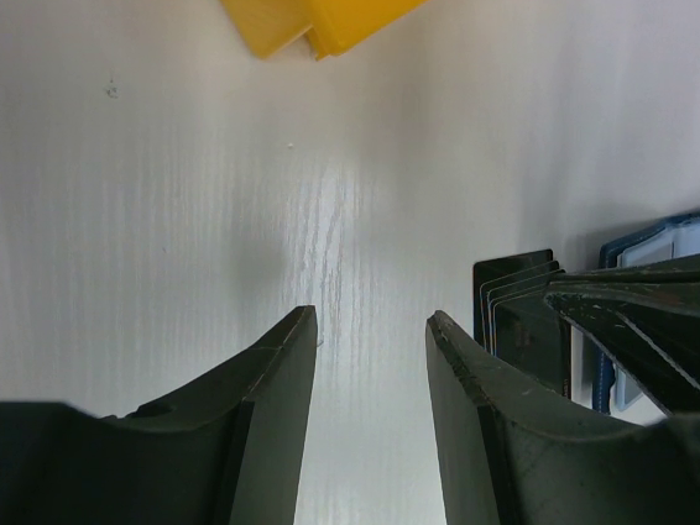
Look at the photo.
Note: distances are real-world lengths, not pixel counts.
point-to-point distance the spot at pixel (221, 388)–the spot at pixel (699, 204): 332 millimeters
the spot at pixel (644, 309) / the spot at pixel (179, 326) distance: 180 millimeters
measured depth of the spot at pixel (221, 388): 86 millimeters
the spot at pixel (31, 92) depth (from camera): 147 millimeters
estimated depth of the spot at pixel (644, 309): 188 millimeters
